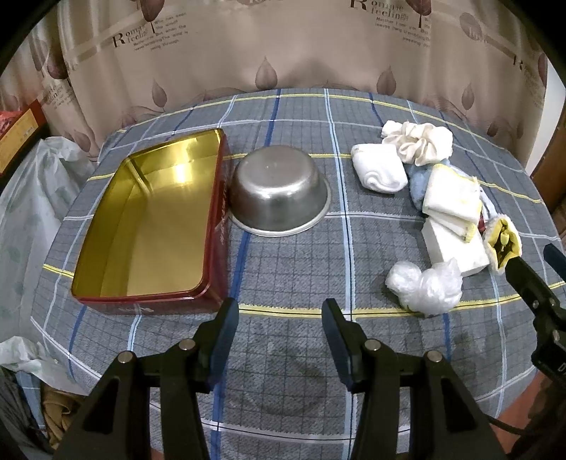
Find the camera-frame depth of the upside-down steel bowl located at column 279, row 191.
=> The distance between the camera and the upside-down steel bowl located at column 279, row 191 comes out to 20.8 cm.
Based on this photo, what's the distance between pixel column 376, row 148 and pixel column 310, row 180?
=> The segment joining pixel column 376, row 148 and pixel column 310, row 180 has a length of 12.1 cm.
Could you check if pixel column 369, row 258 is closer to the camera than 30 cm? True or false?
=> true
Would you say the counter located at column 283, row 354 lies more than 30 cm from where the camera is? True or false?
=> false
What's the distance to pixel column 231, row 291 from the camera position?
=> Relative to the camera, pixel column 231, row 291 sits at a depth of 19.6 cm.
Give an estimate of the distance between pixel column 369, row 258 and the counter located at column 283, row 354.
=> The straight-line distance between pixel column 369, row 258 and the counter located at column 283, row 354 is 12.2 cm.
